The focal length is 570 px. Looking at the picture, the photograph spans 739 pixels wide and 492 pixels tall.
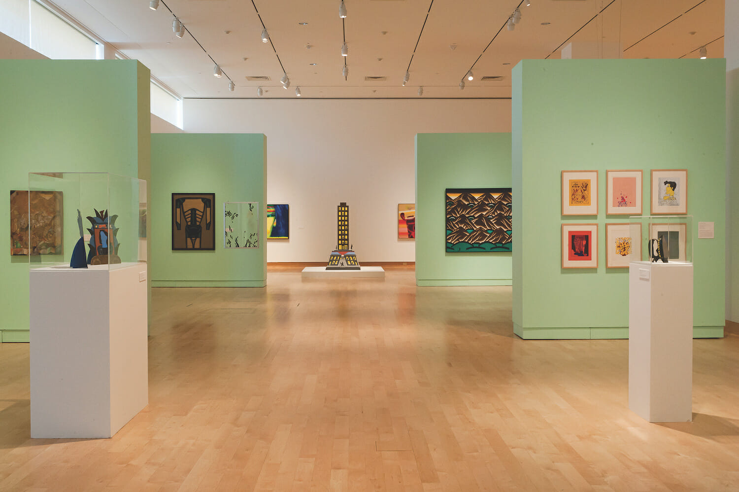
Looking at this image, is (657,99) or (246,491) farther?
(657,99)

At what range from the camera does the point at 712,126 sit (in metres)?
8.72

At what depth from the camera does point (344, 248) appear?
821 inches

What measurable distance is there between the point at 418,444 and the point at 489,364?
2868 millimetres

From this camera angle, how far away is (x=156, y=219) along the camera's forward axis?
53.7 feet

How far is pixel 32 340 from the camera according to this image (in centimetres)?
467

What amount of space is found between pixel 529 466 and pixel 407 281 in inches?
521

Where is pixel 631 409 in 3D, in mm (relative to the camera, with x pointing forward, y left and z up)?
(5316, -2429, -1515)

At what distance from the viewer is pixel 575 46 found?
43.0ft

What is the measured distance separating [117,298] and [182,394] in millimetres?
1540

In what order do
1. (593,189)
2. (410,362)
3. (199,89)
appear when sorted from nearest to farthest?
(410,362), (593,189), (199,89)

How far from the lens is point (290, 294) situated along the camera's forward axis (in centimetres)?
1416

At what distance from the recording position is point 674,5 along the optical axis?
41.5ft

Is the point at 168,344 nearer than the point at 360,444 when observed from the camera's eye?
No

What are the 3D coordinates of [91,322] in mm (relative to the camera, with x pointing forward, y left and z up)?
(4672, 2263, -625)

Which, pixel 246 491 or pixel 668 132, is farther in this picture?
pixel 668 132

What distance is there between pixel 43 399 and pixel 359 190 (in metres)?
18.8

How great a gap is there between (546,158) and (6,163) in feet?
26.8

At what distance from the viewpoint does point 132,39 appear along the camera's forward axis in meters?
15.3

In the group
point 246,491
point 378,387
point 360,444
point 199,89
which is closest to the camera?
point 246,491

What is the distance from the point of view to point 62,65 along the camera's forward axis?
8906 millimetres

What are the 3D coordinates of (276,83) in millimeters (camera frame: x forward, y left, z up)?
(20438, 3330, 5807)

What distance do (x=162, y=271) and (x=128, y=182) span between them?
11815mm
